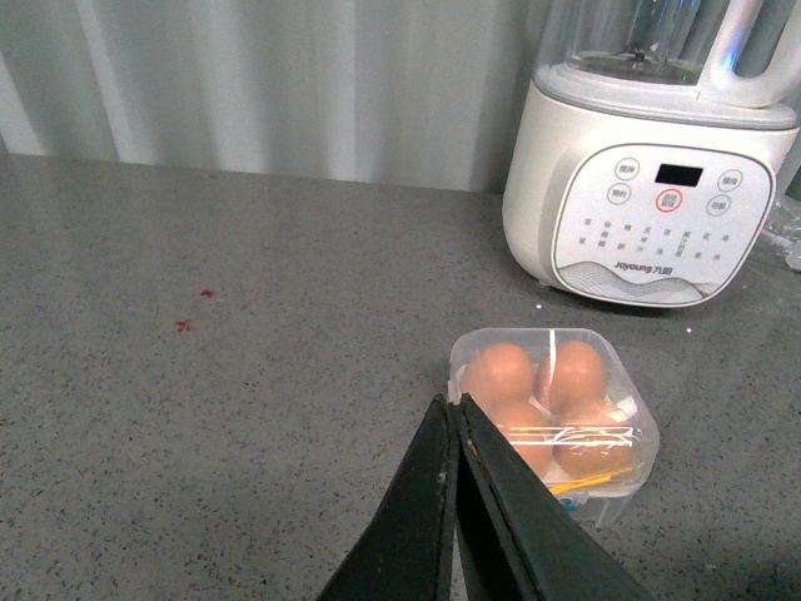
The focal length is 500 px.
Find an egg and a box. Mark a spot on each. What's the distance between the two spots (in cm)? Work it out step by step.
Egg: at (498, 376), depth ≈ 28.3 cm
Box: at (598, 431), depth ≈ 24.0 cm
Gap in the image plane ≈ 4.5 cm
Depth gap = 28.3 - 24.0 = 4.3 cm
Straight-line distance = √(gap in the image plane² + depth gap²) = √(4.5² + 4.3²) = 6.2 cm
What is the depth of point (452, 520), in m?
0.067
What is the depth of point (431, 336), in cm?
39.5
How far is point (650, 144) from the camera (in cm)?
34.9
